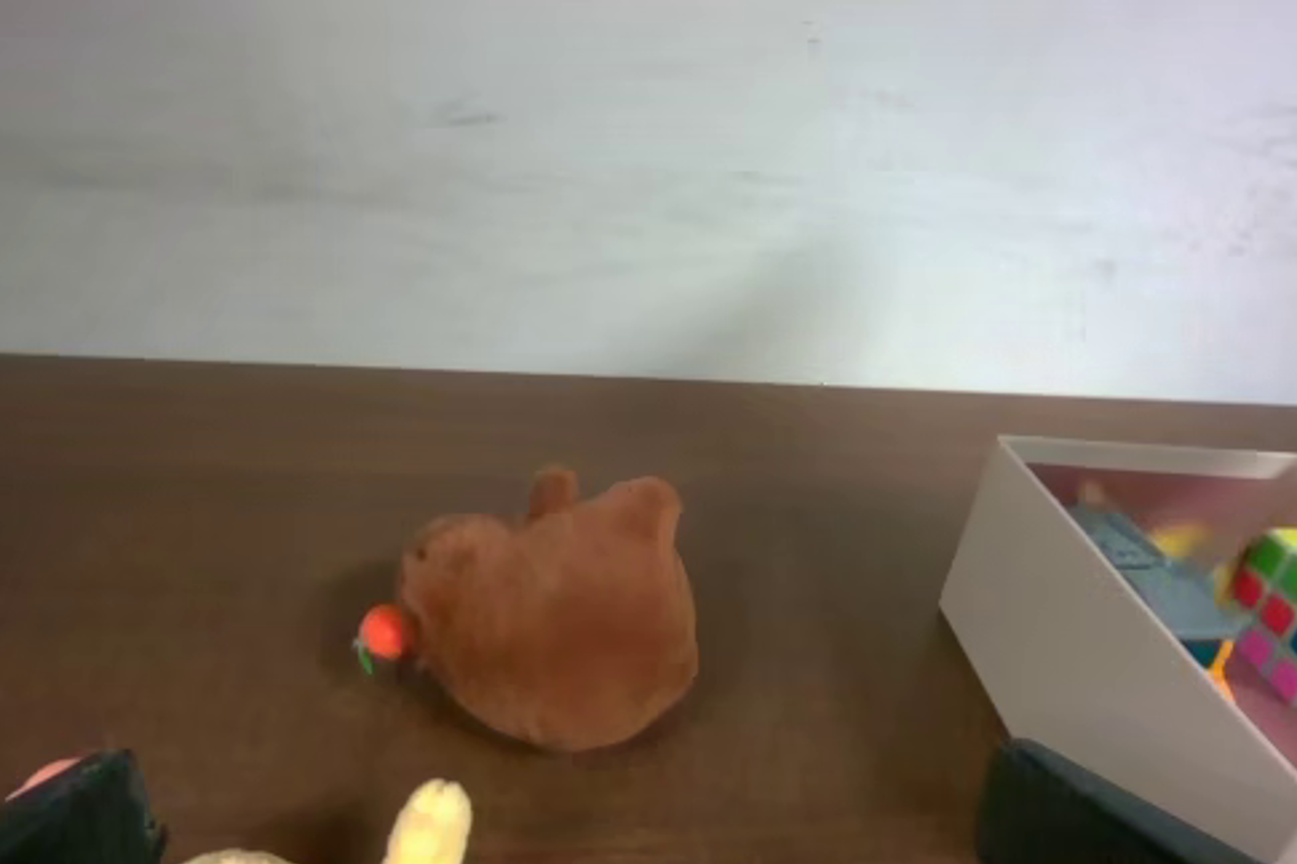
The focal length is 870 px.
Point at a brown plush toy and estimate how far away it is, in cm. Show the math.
Location: (546, 624)
Edge pixels: (440, 519), (694, 677)
Size in pixels = √((694 − 440)² + (677 − 519)²) = 299 px
True size ≈ 11.0 cm
Distance = focal length × true size ÷ size in pixels = 870 × 11.0 ÷ 299 = 32.0 cm
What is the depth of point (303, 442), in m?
0.517
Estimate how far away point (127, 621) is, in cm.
37.1
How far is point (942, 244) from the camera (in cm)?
59.5
